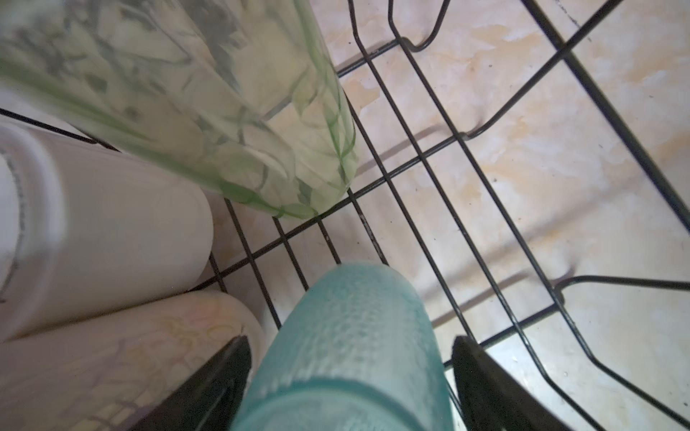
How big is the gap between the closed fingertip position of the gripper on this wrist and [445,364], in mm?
100

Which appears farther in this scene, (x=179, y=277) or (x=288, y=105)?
(x=179, y=277)

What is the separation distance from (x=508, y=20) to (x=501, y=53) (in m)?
0.026

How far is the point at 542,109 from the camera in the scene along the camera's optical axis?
0.172 meters

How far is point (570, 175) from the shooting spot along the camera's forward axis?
165mm

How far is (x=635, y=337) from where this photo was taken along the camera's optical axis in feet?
0.494

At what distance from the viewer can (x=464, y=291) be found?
16.4 centimetres

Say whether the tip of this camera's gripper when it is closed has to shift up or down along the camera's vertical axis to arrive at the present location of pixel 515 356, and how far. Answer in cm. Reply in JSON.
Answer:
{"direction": "down", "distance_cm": 3.6}

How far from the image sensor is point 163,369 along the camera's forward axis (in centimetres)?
8.9

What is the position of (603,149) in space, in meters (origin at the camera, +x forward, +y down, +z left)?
(0.165, -0.041, -0.172)

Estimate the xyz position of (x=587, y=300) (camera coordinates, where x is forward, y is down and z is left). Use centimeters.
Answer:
(15.6, 5.2, -15.2)

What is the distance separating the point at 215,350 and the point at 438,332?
0.132m

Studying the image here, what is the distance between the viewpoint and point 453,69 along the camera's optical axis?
0.596 feet

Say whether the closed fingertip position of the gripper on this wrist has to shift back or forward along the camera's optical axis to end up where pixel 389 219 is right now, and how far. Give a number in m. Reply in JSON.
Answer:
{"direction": "forward", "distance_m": 0.077}

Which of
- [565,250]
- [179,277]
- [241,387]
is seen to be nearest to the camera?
[241,387]

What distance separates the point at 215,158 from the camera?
0.070m

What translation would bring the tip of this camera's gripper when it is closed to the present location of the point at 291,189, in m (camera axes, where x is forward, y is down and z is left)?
(0.011, -0.061, 0.025)

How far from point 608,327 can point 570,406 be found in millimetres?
53

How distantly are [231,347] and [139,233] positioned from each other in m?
0.069

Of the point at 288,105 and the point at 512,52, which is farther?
the point at 512,52

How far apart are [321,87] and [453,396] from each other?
0.183 m

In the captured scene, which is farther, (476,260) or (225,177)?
(476,260)

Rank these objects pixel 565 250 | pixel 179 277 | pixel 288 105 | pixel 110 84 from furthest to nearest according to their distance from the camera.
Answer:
pixel 565 250
pixel 179 277
pixel 288 105
pixel 110 84

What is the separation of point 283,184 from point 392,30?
16.2cm

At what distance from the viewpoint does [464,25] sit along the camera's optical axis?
7.29 inches

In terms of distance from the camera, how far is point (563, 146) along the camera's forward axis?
16.8 cm

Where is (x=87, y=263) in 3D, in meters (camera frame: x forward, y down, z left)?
(0.092, 0.018, 0.100)
